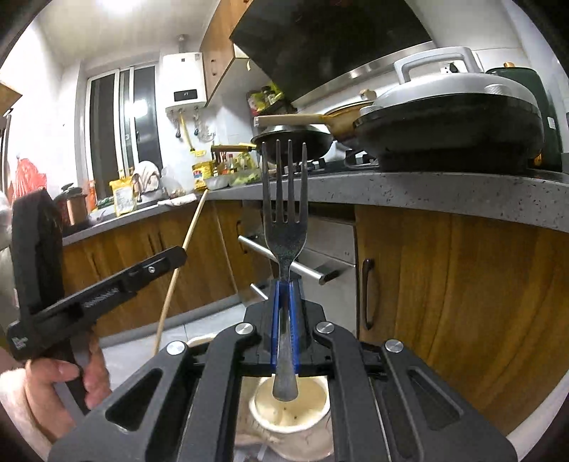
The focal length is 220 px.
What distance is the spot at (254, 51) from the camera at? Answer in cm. Somewhere near 88.4 cm.
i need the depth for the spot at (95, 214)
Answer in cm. It's 124.5 cm away.
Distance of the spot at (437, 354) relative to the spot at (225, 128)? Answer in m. The distance is about 1.753 m.
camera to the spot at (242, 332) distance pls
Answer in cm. The camera is 7.7 cm from the spot at (242, 332).
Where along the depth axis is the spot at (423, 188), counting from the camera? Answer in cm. 20.3 cm.
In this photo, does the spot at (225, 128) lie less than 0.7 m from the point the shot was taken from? No
